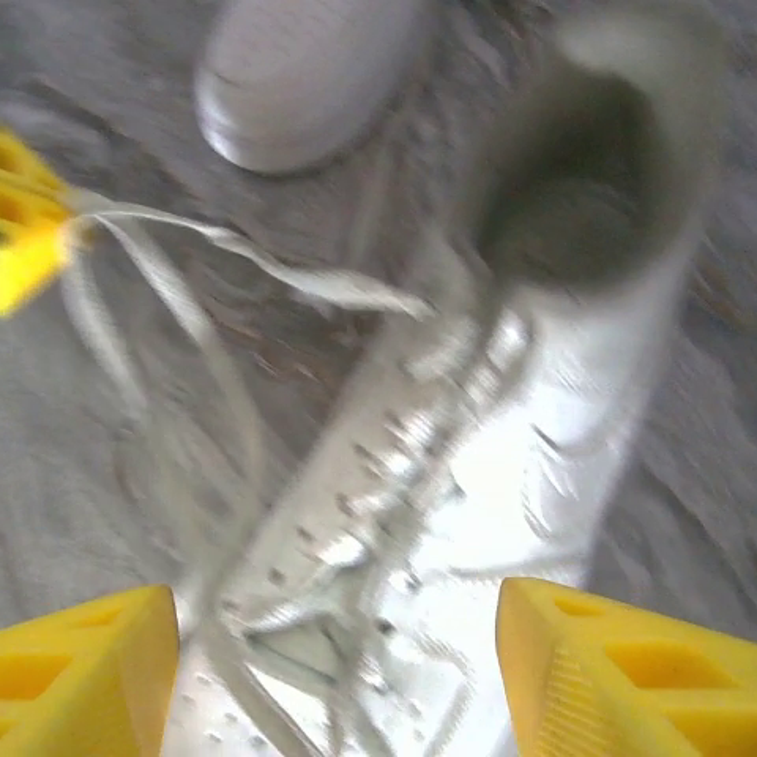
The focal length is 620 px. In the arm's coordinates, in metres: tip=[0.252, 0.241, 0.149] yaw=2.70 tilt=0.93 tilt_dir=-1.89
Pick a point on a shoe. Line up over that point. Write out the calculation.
Shoe: at (298, 74)
Where the gripper would land: (382, 644)
Error right in the image ≈ -0.025 m
Error up in the image ≈ 0.230 m
Image right, in the arm's axes = (cos(yaw), sin(yaw)) = (cos(2.70), sin(2.70)) = (-0.904, 0.427)
Image up, in the arm's axes = (-sin(yaw), cos(yaw)) = (-0.427, -0.904)
Move = error right * image right + error up * image up = -0.025 * (-0.904, 0.427) + 0.230 * (-0.427, -0.904) = (-0.076, -0.219) m
Target = tip + move = (0.252, 0.241) + (-0.076, -0.219) = (0.176, 0.022) m
Length of the move = sqrt((-0.076)^2 + (-0.219)^2) = 0.232 m
Lined up before moving (within 0.02 m)? 0.232 >= 0.02, so no
